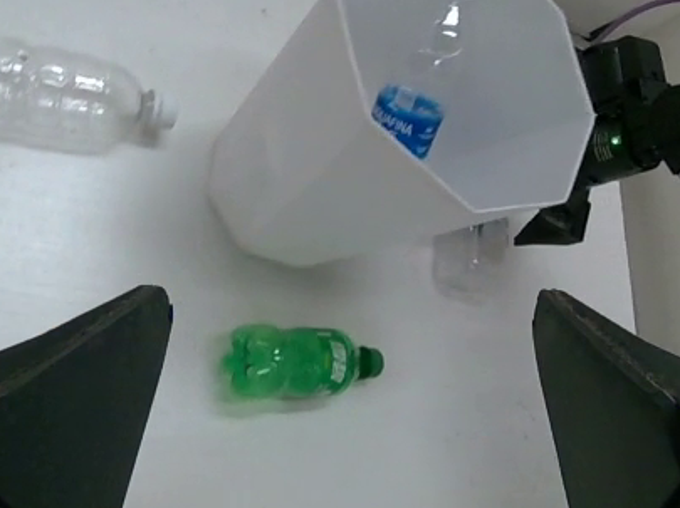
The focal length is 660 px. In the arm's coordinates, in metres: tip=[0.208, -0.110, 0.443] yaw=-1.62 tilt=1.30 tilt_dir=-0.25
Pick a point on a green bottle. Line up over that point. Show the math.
Green bottle: pixel (296, 362)
Going straight down, the gripper lands at: (18, 412)
Error right in the picture ≈ 0.194 m
Error up in the picture ≈ 0.047 m
Picture right, in the arm's axes = (cos(yaw), sin(yaw)) = (cos(-1.62), sin(-1.62)) = (-0.049, -0.999)
Picture up, in the arm's axes = (-sin(yaw), cos(yaw)) = (0.999, -0.049)
Move = error right × picture right + error up × picture up = 0.194 × (-0.049, -0.999) + 0.047 × (0.999, -0.049) = (0.037, -0.196) m
Target = tip + move = (0.208, -0.110) + (0.037, -0.196) = (0.245, -0.306) m
Distance to move = √(0.037² + (-0.196)²) = 0.199 m
Lined up before the move (within 0.02 m)? 0.199 ≥ 0.02, so no
